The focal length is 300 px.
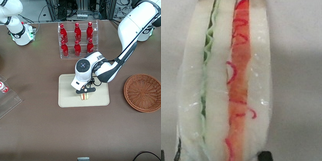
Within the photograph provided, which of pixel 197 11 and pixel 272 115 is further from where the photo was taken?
pixel 272 115

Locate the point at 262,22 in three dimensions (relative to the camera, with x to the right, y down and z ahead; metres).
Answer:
(0.012, -0.034, 0.172)

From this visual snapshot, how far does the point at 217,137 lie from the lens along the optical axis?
0.151 metres

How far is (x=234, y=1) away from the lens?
0.194 meters

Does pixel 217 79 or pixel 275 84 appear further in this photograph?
pixel 275 84

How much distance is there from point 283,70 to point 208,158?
0.311 feet

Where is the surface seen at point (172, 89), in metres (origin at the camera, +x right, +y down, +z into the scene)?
(-0.051, 0.007, 0.222)

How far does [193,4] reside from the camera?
206 millimetres

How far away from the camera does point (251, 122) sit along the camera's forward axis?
152 millimetres

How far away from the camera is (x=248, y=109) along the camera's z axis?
0.153 metres

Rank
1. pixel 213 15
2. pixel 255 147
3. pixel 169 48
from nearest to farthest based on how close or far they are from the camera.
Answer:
pixel 255 147 → pixel 213 15 → pixel 169 48

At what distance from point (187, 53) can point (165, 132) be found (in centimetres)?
9.2

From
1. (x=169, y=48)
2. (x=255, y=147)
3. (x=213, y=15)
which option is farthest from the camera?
(x=169, y=48)

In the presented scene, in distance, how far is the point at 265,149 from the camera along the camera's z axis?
23.5 centimetres

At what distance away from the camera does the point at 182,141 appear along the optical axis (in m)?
0.155

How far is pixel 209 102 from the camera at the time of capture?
0.505 ft

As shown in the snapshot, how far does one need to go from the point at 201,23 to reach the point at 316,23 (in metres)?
0.084

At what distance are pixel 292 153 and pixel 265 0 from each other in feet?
0.389

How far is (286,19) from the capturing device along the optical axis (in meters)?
0.209

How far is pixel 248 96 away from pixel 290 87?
0.076 metres

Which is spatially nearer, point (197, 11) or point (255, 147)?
point (255, 147)

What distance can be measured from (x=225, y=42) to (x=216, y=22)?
17 mm

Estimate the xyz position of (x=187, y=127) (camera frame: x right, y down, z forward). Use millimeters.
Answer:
(-27, 24, 153)
